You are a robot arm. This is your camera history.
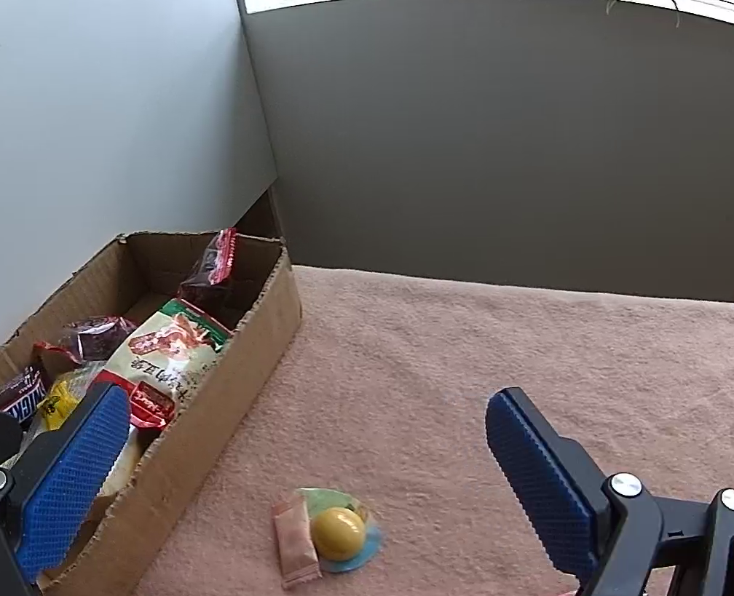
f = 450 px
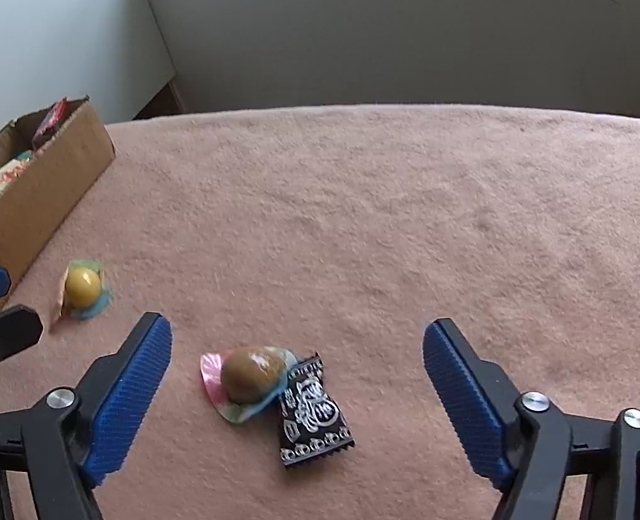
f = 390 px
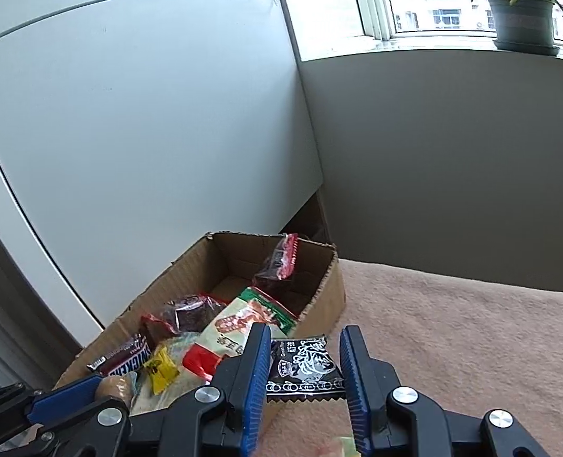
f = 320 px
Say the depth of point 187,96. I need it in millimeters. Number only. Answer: 443
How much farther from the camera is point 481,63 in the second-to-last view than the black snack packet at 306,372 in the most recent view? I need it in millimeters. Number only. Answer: 491
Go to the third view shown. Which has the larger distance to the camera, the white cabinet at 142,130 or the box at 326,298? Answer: white cabinet
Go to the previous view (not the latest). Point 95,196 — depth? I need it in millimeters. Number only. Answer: 284
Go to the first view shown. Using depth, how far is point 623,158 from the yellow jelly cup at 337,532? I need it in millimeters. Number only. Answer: 672
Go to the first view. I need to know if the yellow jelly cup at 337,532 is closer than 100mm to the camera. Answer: no
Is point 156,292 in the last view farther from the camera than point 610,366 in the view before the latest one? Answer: yes
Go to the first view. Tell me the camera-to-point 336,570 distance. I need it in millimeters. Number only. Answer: 184
